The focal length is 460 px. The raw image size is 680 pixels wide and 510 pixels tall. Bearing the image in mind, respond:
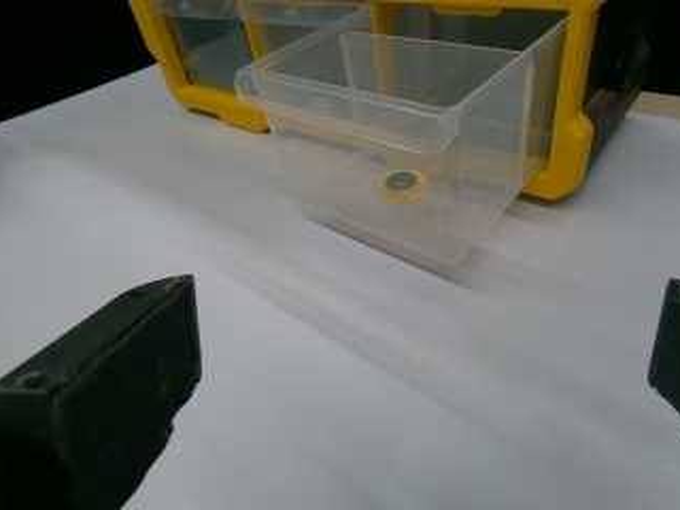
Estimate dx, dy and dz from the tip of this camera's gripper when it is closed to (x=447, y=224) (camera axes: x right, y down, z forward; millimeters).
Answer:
(29, -20, 89)

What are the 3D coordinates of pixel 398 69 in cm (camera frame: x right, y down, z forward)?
(3.2, -10.1, 24.9)

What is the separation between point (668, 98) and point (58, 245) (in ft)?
1.572

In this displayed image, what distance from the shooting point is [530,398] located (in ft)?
0.578

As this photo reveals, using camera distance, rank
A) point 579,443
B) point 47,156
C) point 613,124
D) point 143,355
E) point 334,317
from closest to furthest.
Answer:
point 143,355 < point 579,443 < point 334,317 < point 613,124 < point 47,156

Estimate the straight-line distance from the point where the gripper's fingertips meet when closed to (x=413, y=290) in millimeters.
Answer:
124

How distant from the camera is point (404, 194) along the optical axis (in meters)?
0.206

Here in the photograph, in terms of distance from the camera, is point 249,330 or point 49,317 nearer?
point 249,330

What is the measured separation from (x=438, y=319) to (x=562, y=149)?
0.115m

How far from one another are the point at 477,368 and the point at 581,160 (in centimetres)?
13.2

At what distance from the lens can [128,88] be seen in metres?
0.570

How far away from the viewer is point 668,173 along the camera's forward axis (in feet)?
0.887

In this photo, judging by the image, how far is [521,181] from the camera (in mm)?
239

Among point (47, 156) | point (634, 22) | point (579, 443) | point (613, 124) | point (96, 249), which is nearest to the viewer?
point (579, 443)

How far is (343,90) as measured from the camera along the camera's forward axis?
186mm

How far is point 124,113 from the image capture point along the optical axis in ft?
1.652

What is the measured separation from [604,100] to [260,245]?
218 millimetres

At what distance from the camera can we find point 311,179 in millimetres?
252

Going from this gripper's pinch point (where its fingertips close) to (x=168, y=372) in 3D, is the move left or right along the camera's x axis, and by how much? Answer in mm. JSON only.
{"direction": "left", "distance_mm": 47}

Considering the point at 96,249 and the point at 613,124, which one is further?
the point at 96,249

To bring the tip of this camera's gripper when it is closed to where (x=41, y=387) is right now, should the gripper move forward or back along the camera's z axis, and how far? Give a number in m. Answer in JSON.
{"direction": "back", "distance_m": 0.054}

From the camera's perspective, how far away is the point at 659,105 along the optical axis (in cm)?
34.8

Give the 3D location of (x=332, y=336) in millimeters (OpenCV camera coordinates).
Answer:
(-3, 39, 220)

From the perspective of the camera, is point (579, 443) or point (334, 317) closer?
point (579, 443)

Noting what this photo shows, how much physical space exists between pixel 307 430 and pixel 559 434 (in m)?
0.096

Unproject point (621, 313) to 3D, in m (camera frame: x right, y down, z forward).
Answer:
(0.127, 0.027, 0.198)

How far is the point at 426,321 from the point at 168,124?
14.12 inches
